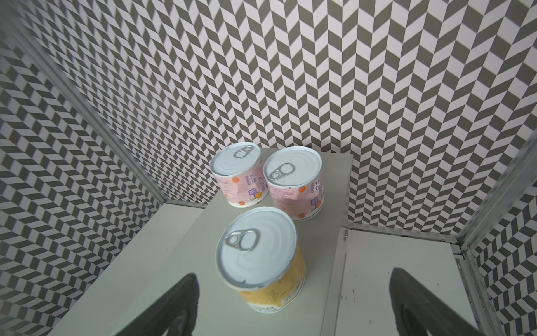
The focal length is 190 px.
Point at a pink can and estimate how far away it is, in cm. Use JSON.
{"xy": [291, 169], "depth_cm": 23.1}
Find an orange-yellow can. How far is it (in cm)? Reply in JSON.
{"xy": [260, 259], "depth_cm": 15.6}
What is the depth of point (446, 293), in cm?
45.5
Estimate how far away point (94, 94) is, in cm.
60.6
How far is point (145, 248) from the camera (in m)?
0.709
